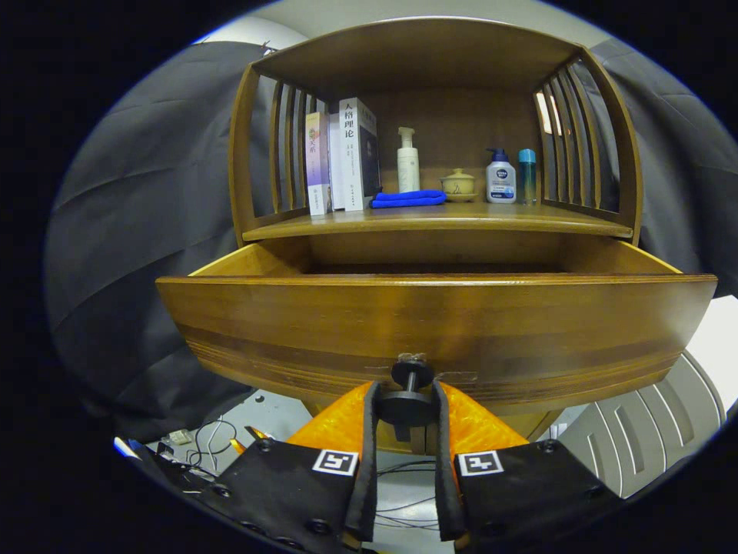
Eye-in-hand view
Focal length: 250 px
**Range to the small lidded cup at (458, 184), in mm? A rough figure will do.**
roughly 451 mm

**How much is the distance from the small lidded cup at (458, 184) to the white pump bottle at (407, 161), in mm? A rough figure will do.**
roughly 114 mm

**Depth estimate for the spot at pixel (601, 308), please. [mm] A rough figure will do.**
roughly 97 mm

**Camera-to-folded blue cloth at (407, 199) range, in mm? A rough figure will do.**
roughly 424 mm

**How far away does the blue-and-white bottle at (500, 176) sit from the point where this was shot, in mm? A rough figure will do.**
roughly 417 mm

